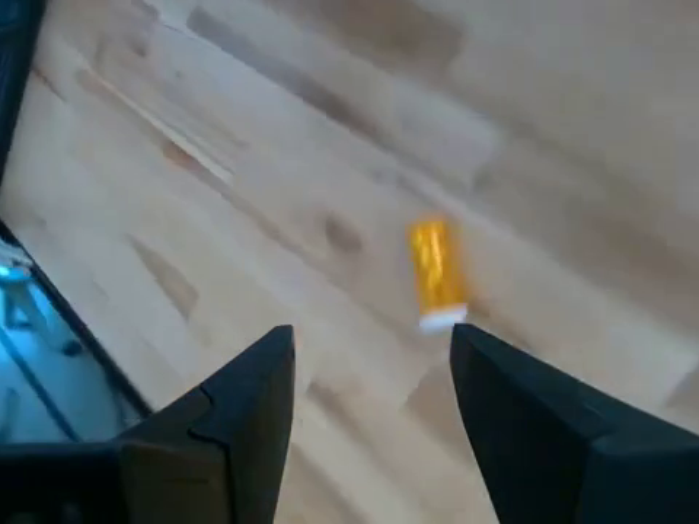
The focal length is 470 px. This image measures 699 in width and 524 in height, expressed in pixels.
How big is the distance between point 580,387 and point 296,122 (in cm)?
30.2

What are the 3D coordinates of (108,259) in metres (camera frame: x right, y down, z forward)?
(-0.241, -0.002, 0.461)

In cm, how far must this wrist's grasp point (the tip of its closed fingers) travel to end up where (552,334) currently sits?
19.1

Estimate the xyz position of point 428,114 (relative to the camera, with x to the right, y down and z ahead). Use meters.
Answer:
(0.049, -0.092, 0.293)

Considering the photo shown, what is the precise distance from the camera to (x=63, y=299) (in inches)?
19.84

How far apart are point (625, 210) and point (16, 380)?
2.617m

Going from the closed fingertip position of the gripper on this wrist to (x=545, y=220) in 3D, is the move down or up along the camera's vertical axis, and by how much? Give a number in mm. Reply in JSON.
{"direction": "up", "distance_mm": 42}

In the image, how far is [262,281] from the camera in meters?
0.365

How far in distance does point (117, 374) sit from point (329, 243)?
0.283 metres

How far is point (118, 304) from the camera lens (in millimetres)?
455

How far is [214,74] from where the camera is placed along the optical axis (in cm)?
37.8

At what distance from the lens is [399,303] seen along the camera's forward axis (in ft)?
1.016

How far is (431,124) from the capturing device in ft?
0.961

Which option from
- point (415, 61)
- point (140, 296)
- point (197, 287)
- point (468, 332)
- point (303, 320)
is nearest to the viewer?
point (468, 332)

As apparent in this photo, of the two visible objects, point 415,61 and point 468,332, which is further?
point 415,61

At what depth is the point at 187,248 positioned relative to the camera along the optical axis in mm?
404

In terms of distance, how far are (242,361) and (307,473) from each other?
12.00 inches

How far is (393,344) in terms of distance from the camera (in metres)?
0.314

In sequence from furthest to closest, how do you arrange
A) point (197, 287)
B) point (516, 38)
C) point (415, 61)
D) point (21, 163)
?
point (21, 163)
point (197, 287)
point (415, 61)
point (516, 38)

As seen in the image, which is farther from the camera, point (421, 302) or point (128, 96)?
point (128, 96)

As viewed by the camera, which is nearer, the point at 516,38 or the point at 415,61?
the point at 516,38

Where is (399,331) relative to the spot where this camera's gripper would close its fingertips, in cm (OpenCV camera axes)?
(2.6, 2.7, 20.1)

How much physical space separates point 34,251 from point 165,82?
279 mm

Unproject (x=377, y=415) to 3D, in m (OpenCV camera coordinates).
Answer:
(0.019, 0.105, 0.322)

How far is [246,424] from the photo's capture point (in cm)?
6.4

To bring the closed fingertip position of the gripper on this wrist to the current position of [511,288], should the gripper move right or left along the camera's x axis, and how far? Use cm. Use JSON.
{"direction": "right", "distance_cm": 8.7}

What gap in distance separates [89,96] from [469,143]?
38.9 centimetres
